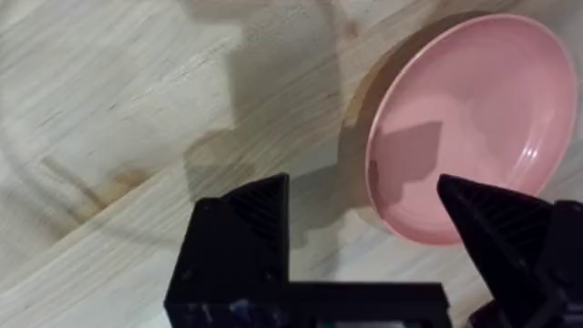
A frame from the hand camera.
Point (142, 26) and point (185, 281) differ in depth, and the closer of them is point (185, 281).
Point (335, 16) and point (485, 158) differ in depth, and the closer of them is point (335, 16).
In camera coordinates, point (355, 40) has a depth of 0.222 m.
